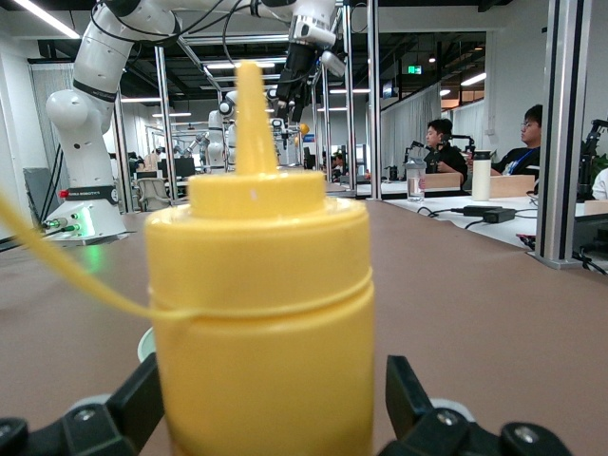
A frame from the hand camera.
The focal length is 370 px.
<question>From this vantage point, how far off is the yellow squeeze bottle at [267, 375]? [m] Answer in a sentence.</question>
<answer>The distance from the camera to the yellow squeeze bottle is 0.086 meters.</answer>
